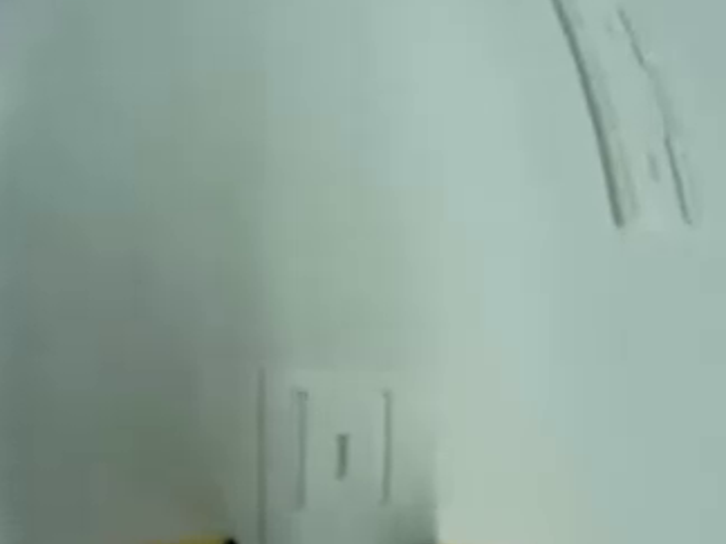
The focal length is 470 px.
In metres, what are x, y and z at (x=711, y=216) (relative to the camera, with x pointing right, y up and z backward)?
(0.131, 0.025, -0.142)

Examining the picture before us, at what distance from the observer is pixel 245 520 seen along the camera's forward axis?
0.111 meters

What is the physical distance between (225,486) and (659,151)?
7.11 inches

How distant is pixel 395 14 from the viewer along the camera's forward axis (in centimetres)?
14.5

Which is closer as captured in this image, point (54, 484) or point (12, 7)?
point (54, 484)

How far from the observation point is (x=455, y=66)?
0.466 feet

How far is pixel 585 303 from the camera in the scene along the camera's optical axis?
0.427 feet

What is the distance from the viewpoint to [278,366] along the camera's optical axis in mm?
120

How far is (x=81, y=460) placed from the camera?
0.359 feet

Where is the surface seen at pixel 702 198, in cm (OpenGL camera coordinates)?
(12.7, 3.2, -14.3)

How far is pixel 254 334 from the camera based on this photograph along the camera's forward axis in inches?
4.76

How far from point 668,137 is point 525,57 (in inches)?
2.44

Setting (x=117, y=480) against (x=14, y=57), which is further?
(x=14, y=57)

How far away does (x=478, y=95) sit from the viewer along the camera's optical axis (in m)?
0.141

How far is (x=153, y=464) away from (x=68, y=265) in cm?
6.4

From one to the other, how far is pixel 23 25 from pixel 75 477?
17.6 cm

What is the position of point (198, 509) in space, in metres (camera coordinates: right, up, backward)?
(-0.044, -0.064, -0.110)

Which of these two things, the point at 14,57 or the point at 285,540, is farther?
the point at 14,57

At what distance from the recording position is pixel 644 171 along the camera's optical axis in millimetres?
141

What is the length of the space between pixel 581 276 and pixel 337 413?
0.082 m

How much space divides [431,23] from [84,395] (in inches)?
6.34
